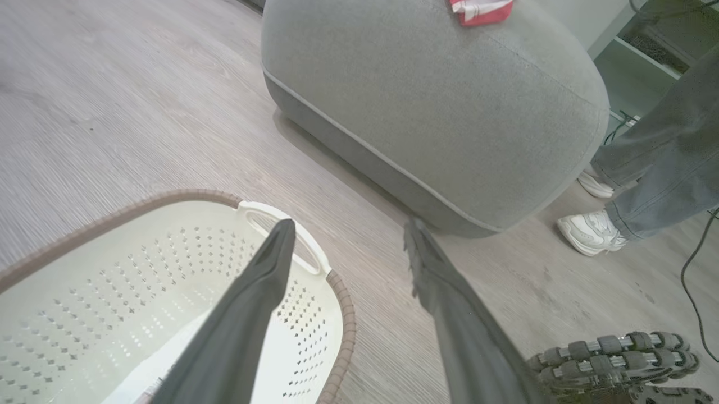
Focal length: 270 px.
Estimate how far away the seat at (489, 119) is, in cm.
44.7
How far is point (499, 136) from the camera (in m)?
0.380
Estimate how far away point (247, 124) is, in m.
0.600
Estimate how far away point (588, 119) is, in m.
0.339
